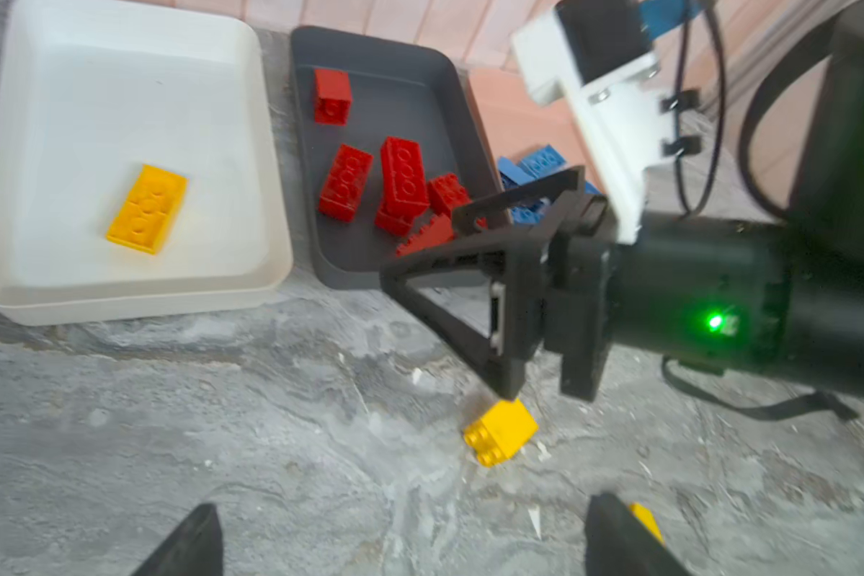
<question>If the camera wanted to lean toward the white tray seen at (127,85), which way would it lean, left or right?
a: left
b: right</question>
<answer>a</answer>
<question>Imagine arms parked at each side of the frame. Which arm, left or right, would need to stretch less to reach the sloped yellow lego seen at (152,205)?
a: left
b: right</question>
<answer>a</answer>
